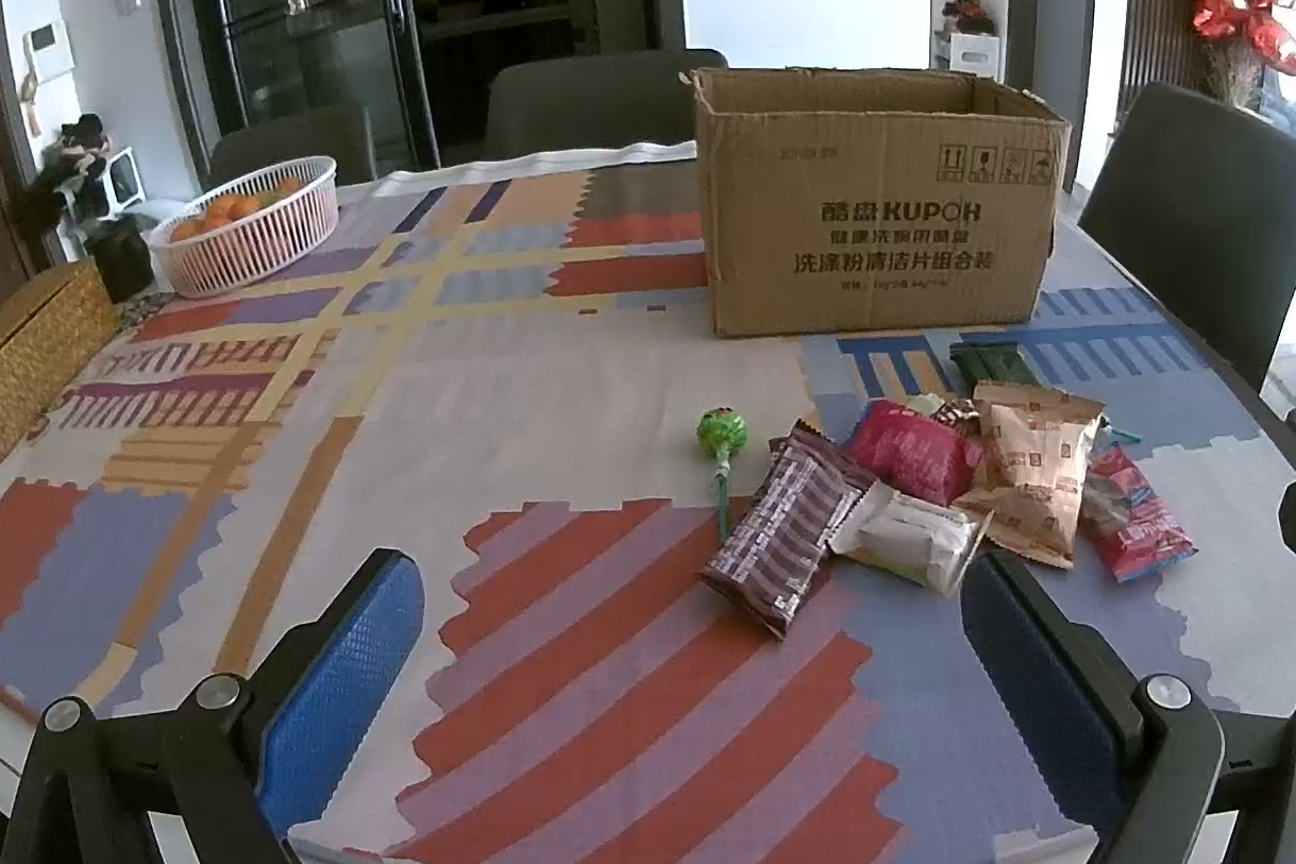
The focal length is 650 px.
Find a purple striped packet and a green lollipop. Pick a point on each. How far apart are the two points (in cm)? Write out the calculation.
Purple striped packet: at (767, 564), depth ≈ 25.9 cm
Green lollipop: at (720, 430), depth ≈ 32.4 cm
Difference in the image plane ≈ 5.2 cm
Depth difference = 32.4 - 25.9 = 6.5 cm
Total distance = sqrt(difference in the image plane^2 + depth difference^2) = sqrt(5.2^2 + 6.5^2) = 8.3 cm
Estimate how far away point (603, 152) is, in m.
0.805
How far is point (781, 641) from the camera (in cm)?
24.6
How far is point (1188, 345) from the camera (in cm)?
38.6
